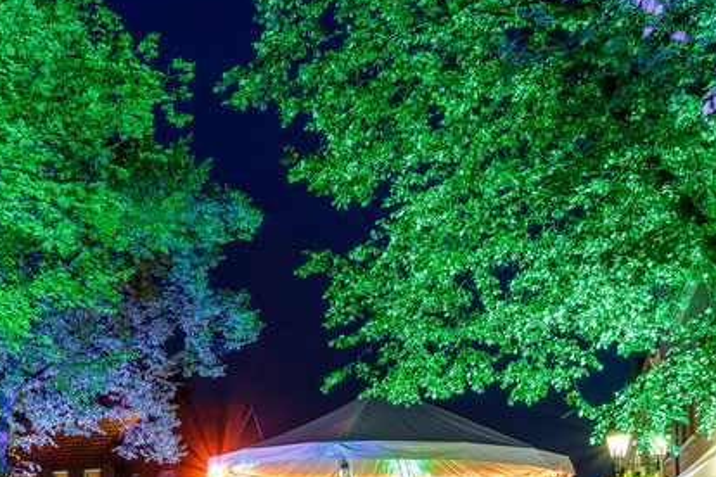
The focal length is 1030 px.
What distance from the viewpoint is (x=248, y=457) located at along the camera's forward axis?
55.1ft

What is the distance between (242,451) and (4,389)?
10.3 m

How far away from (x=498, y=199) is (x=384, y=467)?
37.9 feet

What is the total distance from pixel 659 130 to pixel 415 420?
811 centimetres

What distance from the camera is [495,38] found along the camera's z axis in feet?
36.9

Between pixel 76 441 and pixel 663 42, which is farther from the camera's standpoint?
pixel 76 441

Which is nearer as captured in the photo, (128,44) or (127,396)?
(128,44)

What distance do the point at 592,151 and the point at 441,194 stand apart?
187 cm

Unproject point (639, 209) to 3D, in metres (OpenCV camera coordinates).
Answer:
(3.00, -0.30, 11.28)

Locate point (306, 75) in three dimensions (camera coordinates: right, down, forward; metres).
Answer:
(-0.63, -2.02, 12.84)

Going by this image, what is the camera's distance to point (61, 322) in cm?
2552

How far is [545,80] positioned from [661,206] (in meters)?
1.89

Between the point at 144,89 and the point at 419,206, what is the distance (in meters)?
7.92

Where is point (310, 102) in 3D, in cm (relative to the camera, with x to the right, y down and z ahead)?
(-59, -169, 1290)

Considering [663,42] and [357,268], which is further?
[357,268]

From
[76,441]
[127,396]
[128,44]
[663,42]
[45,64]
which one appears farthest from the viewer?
[76,441]

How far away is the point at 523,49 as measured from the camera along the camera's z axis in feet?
32.7

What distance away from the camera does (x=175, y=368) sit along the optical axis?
29038mm

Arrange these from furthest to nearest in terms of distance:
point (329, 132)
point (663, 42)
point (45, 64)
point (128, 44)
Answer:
point (128, 44)
point (45, 64)
point (329, 132)
point (663, 42)

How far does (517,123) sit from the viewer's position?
11.5 m

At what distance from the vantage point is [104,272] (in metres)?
20.4

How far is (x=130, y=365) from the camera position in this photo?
1109 inches

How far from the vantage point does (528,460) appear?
16.1 meters
